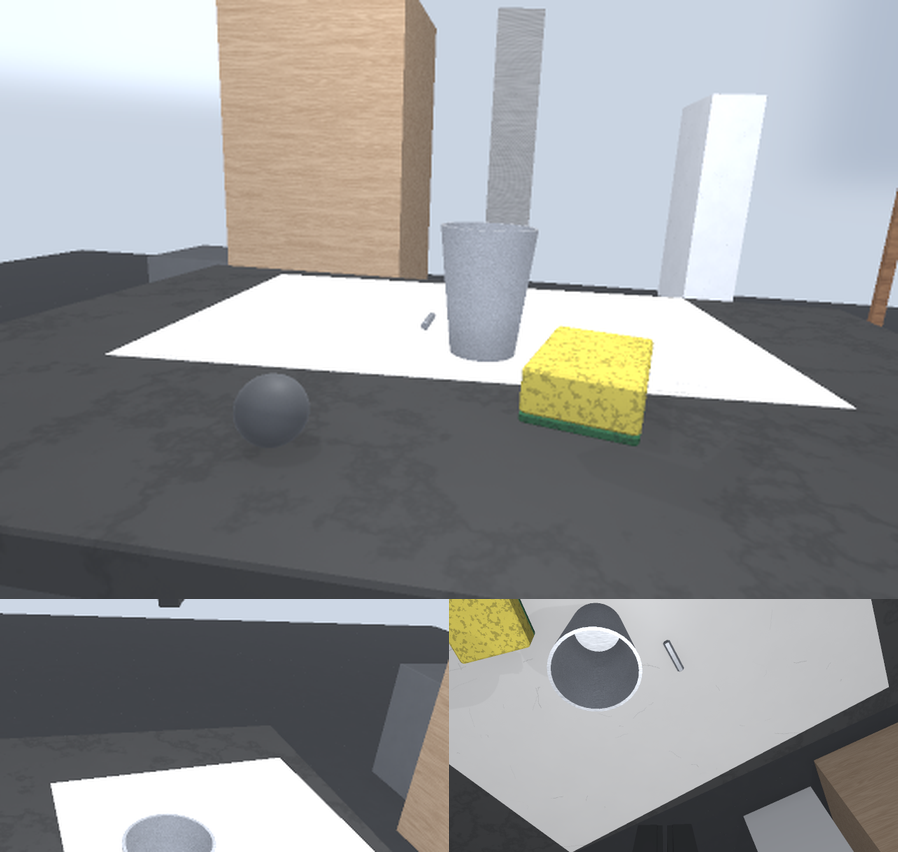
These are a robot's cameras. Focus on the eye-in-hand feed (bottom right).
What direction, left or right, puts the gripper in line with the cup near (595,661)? left
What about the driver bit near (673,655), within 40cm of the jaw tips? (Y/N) Y
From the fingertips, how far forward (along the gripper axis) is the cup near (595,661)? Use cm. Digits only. 27.7
